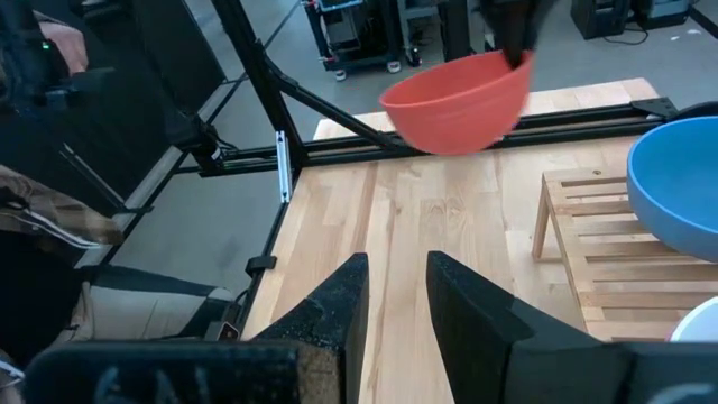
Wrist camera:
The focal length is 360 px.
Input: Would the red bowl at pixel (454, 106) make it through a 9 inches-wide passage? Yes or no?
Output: yes
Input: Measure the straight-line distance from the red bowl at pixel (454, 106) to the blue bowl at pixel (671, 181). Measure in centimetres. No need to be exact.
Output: 25 centimetres
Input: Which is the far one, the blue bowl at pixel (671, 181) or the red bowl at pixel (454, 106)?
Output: the blue bowl
